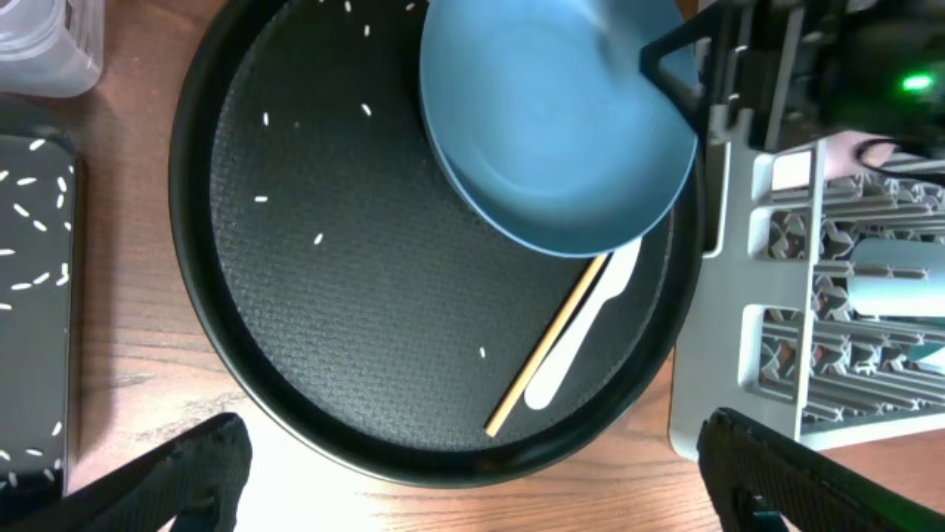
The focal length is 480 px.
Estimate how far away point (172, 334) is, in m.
0.248
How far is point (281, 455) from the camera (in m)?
0.273
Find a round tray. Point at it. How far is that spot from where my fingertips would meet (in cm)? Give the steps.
Where the fingertips would meet: at (470, 437), depth ~ 9.5 cm
Round tray: at (375, 305), depth ~ 29.0 cm
Forward = object depth - fingertip depth = 29.0 - 9.5 = 19.5 cm
Right of the fingertips ~ -5.9 cm
Down from the fingertips ~ -1.1 cm
Distance = sqrt(forward**2 + right**2 + down**2) = sqrt(19.5**2 + (-5.9)**2 + (-1.1)**2) = 20.4 cm
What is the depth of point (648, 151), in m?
0.343
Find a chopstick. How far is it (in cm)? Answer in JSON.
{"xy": [539, 353], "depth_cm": 33.6}
